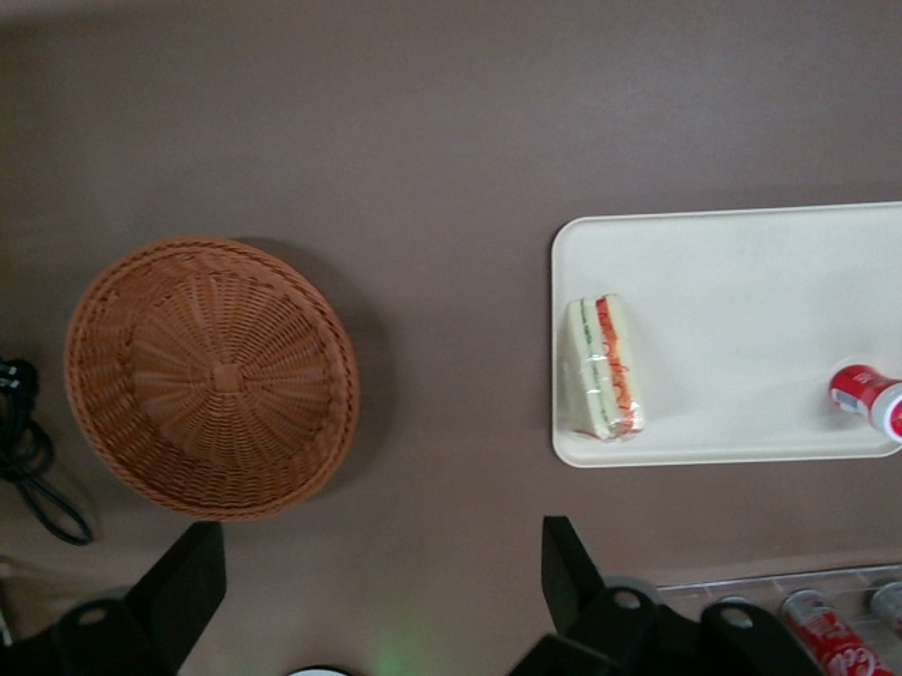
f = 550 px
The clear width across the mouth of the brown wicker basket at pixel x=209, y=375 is 273 mm.
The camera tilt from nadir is 14°.
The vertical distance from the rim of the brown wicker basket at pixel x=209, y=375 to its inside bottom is 46 mm.
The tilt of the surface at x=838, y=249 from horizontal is 1°.
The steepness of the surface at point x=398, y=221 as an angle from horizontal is 0°.
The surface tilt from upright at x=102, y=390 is 29°.
